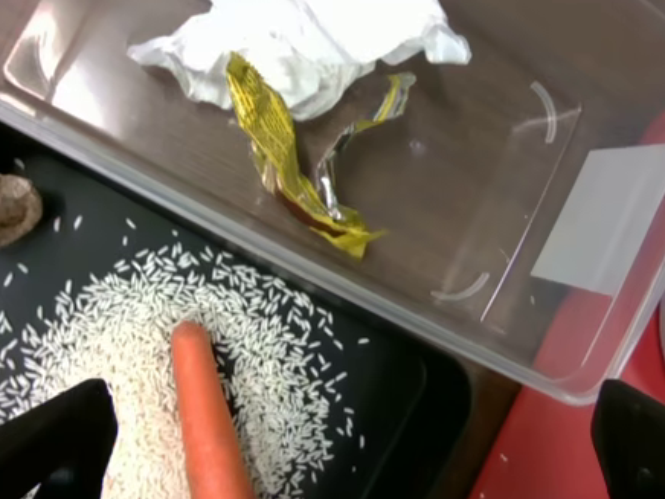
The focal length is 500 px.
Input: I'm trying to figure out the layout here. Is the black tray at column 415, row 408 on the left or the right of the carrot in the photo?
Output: right
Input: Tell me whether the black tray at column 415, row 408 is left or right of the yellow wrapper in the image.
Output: right
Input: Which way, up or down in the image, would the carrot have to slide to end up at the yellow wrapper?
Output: up
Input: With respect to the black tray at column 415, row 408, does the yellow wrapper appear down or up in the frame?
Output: up
